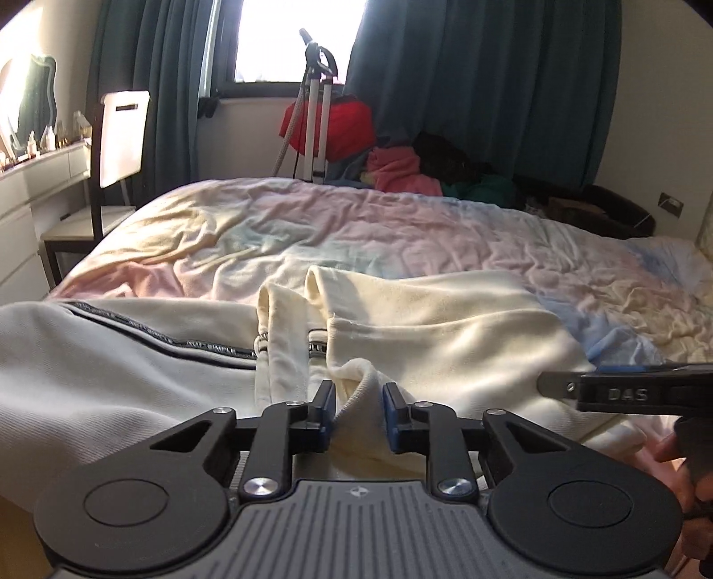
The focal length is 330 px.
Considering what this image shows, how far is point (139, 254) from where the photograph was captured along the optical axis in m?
0.386

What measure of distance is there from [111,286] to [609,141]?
2.508 meters

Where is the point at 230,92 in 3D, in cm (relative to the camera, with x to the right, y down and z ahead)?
(-68.8, -117.4, 141.8)

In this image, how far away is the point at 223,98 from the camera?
143.0cm

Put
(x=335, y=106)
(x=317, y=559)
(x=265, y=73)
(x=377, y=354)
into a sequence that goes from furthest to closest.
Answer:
(x=265, y=73), (x=335, y=106), (x=377, y=354), (x=317, y=559)

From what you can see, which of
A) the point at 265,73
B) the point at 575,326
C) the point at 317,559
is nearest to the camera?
the point at 317,559

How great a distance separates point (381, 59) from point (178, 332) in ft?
5.344

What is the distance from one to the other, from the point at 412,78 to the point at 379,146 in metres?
0.424

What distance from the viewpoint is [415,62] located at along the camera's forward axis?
1.301m

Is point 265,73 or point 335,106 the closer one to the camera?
point 335,106

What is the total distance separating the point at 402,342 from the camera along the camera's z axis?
24.6 cm

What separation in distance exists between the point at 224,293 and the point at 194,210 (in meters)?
0.245

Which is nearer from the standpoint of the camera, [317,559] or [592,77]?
[317,559]

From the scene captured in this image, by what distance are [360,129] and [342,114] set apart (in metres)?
0.100

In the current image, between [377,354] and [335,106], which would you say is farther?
[335,106]

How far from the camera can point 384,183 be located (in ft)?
4.417

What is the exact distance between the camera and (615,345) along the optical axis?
1.126 feet

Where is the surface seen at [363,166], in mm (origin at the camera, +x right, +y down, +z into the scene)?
(21, -664, 1435)

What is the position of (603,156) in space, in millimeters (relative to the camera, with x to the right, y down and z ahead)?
(1616, -1025, 1596)

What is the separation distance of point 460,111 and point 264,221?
1478mm

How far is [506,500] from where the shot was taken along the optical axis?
0.055m

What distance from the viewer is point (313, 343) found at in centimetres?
24.5

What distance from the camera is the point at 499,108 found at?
57.26 inches
